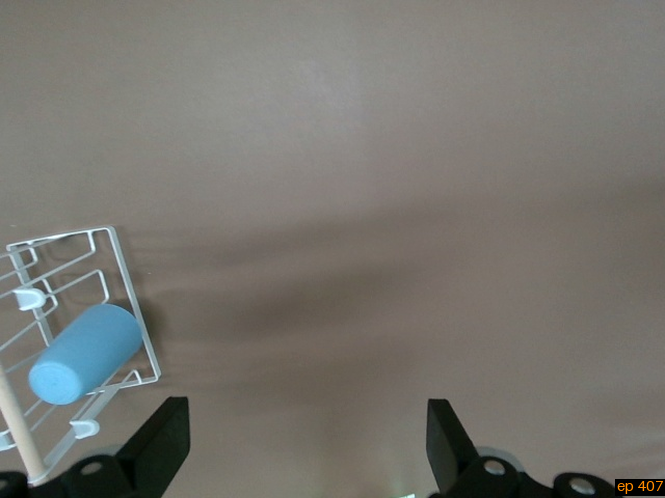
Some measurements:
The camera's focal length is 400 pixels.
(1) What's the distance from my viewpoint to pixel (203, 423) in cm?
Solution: Estimated at 61 centimeters.
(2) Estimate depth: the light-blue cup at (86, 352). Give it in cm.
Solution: It's about 44 centimeters away.
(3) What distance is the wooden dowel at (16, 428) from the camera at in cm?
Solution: 40 centimeters, roughly.
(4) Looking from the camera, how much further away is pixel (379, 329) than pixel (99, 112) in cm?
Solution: Depth difference is 9 centimeters.
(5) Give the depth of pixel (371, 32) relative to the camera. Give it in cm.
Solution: It's about 49 centimeters away.
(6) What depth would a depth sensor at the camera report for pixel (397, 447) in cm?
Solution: I'd estimate 64 centimeters.
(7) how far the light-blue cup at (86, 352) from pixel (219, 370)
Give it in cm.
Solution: roughly 19 centimeters
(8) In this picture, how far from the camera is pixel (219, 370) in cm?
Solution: Estimated at 59 centimeters.
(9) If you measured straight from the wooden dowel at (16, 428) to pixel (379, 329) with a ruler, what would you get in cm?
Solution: I get 43 centimeters.
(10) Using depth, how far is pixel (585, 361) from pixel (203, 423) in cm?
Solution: Around 59 centimeters, point to point.
